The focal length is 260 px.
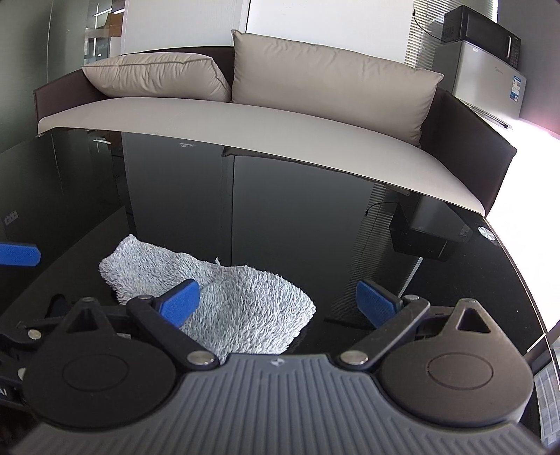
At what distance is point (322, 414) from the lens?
4.0cm

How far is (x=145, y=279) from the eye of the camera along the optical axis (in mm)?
176

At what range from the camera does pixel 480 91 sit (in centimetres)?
89.6

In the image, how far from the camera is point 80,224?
9.21 inches

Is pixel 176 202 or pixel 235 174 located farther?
pixel 235 174

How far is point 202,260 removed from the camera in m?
0.219

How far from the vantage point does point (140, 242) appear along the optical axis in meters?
0.218

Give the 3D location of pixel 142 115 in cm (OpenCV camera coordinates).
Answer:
(-45.6, -36.1, 74.0)

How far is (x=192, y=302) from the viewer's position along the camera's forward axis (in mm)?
118

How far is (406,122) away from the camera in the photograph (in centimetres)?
96.5

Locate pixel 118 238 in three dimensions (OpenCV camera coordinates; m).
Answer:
(-0.160, 0.016, 0.226)

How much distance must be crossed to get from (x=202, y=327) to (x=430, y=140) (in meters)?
1.252

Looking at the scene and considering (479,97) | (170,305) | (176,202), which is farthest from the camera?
(479,97)

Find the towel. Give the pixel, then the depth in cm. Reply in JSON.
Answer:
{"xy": [224, 298], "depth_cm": 16.6}

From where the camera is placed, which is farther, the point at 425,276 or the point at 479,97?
the point at 479,97

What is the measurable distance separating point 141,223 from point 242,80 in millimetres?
1050

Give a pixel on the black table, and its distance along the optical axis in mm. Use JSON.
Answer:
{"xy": [298, 228], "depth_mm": 279}

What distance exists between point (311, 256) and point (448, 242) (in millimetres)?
200

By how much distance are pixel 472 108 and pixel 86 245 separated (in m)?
1.526
